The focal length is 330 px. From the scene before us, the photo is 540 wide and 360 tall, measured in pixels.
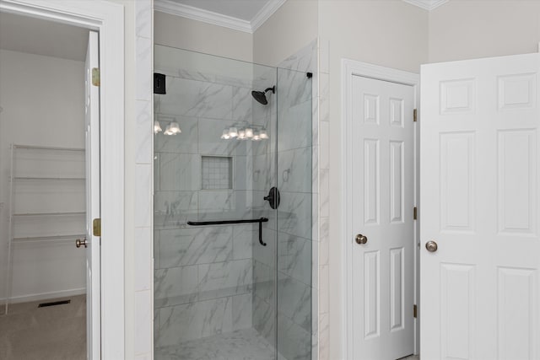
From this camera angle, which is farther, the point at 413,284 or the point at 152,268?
the point at 413,284

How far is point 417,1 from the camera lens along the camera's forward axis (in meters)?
2.62

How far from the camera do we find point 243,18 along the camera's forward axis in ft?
9.97

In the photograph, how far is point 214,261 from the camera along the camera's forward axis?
7.09 ft

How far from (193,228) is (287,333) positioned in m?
1.03

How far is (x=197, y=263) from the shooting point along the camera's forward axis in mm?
2090

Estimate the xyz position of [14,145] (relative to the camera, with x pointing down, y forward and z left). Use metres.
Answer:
(-0.39, 3.74, 2.85)

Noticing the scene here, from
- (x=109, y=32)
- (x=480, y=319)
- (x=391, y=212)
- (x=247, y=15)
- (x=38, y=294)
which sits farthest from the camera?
(x=38, y=294)

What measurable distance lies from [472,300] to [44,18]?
280cm

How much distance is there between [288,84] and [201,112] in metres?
0.67

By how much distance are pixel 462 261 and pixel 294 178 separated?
3.85 ft

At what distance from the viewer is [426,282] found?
2.16 meters

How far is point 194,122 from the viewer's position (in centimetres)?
205

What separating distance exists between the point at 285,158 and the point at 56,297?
11.5 feet

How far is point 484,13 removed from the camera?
2.41 metres

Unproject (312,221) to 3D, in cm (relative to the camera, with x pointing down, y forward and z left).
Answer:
(28, 229, -29)

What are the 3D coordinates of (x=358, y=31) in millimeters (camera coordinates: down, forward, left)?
(-1048, 2363, -622)

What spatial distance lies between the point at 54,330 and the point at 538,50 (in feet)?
14.4

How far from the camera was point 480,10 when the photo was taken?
2428 mm

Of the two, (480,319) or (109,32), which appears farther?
(480,319)

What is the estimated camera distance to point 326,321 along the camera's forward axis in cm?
224

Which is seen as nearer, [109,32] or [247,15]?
[109,32]

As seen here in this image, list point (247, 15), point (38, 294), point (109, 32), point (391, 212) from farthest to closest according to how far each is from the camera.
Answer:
point (38, 294) → point (247, 15) → point (391, 212) → point (109, 32)
